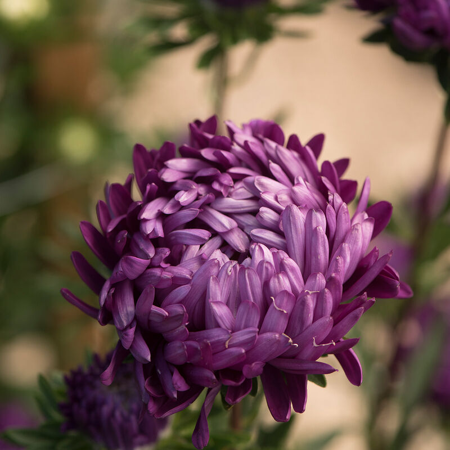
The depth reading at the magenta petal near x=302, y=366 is 23.0 centimeters.
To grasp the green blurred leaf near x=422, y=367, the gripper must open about 1.1 centimeters.
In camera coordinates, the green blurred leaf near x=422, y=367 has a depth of 34.9 centimeters.
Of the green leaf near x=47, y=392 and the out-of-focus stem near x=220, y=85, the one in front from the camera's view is the green leaf.
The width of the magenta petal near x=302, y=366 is 0.4 centimeters.
